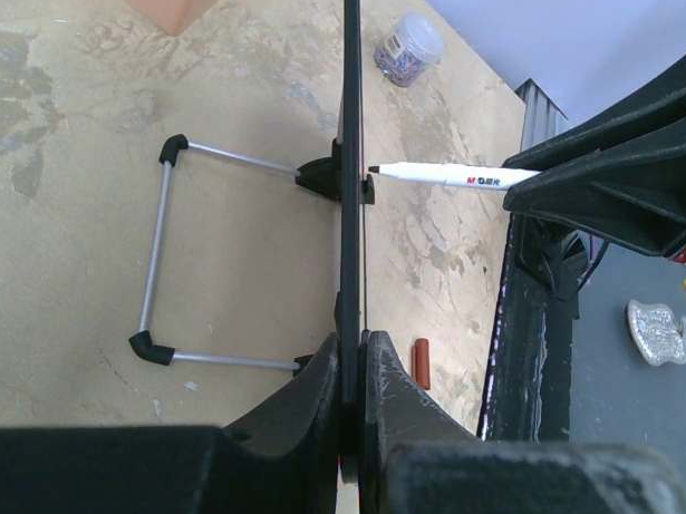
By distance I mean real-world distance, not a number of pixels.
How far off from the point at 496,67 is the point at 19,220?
709 millimetres

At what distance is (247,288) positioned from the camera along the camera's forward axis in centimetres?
33.6

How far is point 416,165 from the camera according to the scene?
209mm

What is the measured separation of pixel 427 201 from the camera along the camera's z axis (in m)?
0.489

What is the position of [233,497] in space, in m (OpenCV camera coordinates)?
(-0.009, 0.020, 0.040)

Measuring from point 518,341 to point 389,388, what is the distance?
1.366ft

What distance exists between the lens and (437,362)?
40.5cm

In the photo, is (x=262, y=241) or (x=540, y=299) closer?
(x=262, y=241)

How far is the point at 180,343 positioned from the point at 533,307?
0.374 metres

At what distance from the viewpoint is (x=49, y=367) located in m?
0.257

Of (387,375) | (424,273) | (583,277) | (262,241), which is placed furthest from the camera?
(583,277)

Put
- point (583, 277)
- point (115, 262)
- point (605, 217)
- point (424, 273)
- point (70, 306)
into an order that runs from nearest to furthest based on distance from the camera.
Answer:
point (605, 217), point (70, 306), point (115, 262), point (424, 273), point (583, 277)

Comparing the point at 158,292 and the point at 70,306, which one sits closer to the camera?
the point at 70,306

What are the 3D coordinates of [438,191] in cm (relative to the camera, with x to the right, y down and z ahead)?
(10.3, -7.0, 50.6)

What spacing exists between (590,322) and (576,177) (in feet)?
1.440

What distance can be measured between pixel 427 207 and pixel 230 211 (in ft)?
0.698

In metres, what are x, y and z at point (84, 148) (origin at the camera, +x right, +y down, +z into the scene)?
(-0.160, -0.067, 0.314)

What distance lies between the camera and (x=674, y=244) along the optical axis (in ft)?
0.665

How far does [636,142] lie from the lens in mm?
183

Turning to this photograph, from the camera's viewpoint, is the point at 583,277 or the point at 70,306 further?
the point at 583,277

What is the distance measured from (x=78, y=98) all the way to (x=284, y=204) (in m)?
0.151

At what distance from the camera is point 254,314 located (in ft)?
1.086

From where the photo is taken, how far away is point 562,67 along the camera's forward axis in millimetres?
729
